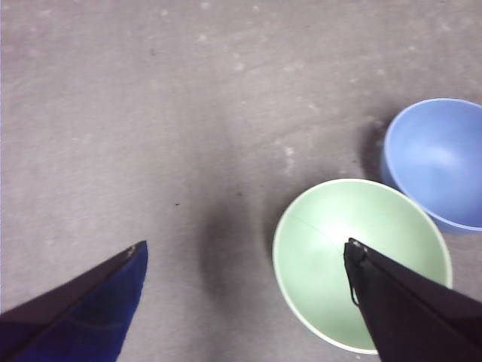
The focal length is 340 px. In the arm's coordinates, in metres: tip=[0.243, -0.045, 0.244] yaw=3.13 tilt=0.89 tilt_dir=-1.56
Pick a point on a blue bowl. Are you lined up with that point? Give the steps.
Blue bowl: at (432, 147)
Spot straight below the gripper: (253, 330)
Offset right in the image: about 0.219 m
Offset up in the image: about 0.201 m
Image right, in the arm's axes = (cos(yaw), sin(yaw)) = (cos(3.13), sin(3.13)) = (-1.000, 0.012)
Image up, in the arm's axes = (-sin(yaw), cos(yaw)) = (-0.012, -1.000)
Move = offset right * image right + offset up * image up = 0.219 * (-1.000, 0.012) + 0.201 * (-0.012, -1.000) = (-0.221, -0.198) m
Target = tip + move = (0.243, -0.045) + (-0.221, -0.198) = (0.022, -0.243) m
Length of the move = sqrt((-0.221)^2 + (-0.198)^2) = 0.297 m
Lined up (within 0.02 m)? 0.297 >= 0.02, so no
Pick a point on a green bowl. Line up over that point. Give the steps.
Green bowl: at (339, 210)
Spot straight below the gripper: (253, 330)
Offset right in the image: about 0.092 m
Offset up in the image: about 0.110 m
Image right, in the arm's axes = (cos(yaw), sin(yaw)) = (cos(3.13), sin(3.13)) = (-1.000, 0.012)
Image up, in the arm's axes = (-sin(yaw), cos(yaw)) = (-0.012, -1.000)
Move = offset right * image right + offset up * image up = 0.092 * (-1.000, 0.012) + 0.110 * (-0.012, -1.000) = (-0.093, -0.109) m
Target = tip + move = (0.243, -0.045) + (-0.093, -0.109) = (0.150, -0.154) m
Length of the move = sqrt((-0.093)^2 + (-0.109)^2) = 0.143 m
Lined up before moving (within 0.02 m)? 0.143 >= 0.02, so no
